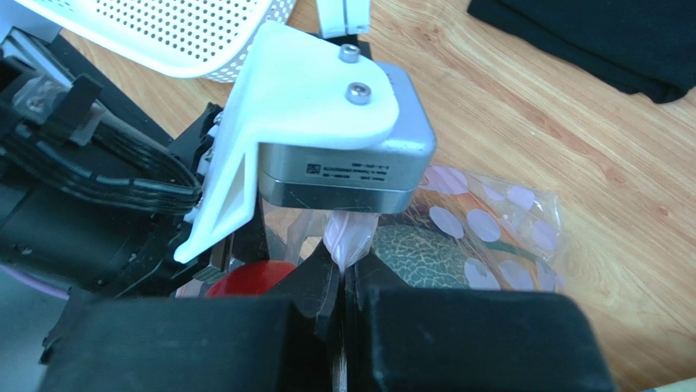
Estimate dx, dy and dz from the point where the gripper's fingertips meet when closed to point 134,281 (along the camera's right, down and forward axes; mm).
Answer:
(-72, 13, -29)

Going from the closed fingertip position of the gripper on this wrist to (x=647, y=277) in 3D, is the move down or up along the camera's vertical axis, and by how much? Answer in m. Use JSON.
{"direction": "down", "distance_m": 0.058}

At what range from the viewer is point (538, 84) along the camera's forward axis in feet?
1.136

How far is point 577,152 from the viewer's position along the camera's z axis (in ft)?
1.102

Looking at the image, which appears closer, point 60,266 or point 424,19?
point 60,266

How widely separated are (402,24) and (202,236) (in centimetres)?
35.4

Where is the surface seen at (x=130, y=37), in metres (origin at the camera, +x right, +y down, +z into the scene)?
(-0.272, -0.201, 0.444)

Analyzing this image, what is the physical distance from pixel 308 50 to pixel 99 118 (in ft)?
0.223

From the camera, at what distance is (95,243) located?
0.370ft

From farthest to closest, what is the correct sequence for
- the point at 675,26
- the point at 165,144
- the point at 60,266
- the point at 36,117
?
the point at 165,144, the point at 675,26, the point at 60,266, the point at 36,117

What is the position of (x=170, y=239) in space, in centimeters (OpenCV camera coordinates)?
(-5.8, 1.5, 11.6)

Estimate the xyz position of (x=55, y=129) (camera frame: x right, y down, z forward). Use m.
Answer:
(-0.077, -0.018, 0.093)

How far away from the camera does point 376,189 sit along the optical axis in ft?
0.290

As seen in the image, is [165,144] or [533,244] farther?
[165,144]

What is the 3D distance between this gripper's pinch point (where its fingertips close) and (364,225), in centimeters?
4.8

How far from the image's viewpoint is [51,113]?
0.093m

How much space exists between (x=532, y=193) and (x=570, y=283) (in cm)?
9.2

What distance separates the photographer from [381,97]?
82mm

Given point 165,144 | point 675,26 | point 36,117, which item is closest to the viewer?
point 36,117

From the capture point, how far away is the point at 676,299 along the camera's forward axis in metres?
0.312

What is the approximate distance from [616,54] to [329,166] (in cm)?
36.3

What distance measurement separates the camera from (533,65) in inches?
13.71

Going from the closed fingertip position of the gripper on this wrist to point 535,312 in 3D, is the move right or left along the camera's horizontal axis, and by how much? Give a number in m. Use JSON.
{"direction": "right", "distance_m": 0.019}

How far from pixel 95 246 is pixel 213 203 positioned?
4.9 cm

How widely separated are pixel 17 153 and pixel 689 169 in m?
0.460

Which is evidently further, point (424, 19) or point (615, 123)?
point (424, 19)

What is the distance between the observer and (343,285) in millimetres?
92
